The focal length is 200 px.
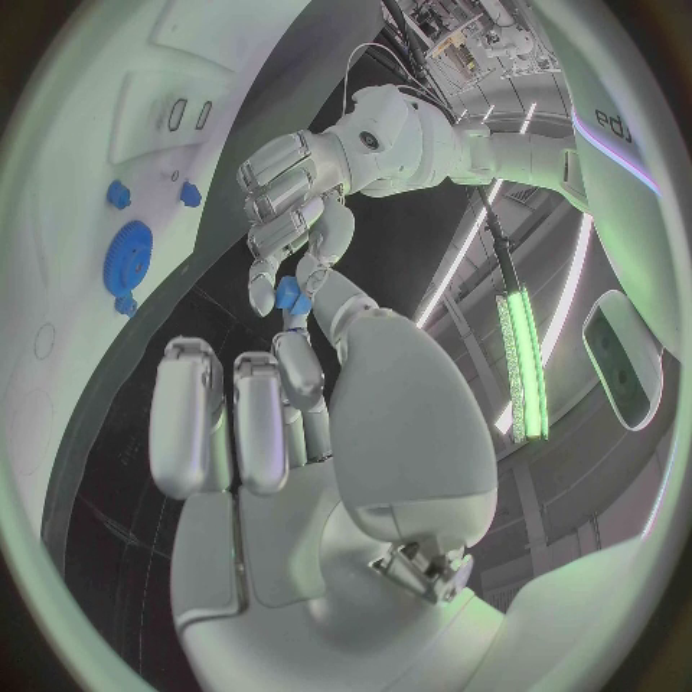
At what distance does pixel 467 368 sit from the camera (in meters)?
2.368

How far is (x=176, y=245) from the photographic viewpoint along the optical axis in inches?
8.19

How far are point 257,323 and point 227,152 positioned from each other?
0.732 meters

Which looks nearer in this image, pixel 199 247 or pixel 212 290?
pixel 199 247

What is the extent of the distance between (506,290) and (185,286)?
869 millimetres

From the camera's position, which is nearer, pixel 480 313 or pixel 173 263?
pixel 173 263

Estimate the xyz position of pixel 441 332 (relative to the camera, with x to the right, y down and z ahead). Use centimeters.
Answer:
(157.7, -16.1, 274.4)

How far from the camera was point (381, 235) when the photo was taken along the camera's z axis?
1070 millimetres

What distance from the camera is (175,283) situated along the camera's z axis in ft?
0.852

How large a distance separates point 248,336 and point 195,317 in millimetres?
257

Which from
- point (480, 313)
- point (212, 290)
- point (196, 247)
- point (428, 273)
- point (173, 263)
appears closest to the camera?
point (173, 263)

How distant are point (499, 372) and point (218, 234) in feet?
9.985

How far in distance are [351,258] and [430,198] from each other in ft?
2.157

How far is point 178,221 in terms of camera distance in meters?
0.181

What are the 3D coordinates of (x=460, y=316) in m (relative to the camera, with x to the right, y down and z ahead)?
(1.578, -0.301, 2.231)

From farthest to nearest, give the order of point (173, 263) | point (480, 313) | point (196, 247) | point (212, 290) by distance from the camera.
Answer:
point (480, 313) > point (212, 290) > point (196, 247) > point (173, 263)

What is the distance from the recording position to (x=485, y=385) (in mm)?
1831

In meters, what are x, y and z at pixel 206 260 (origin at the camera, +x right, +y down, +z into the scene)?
(-0.297, -0.153, 0.359)

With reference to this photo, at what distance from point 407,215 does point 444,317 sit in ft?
6.842

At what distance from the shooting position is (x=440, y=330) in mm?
2774

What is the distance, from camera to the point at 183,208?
0.178m

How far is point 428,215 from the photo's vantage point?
3.613 ft
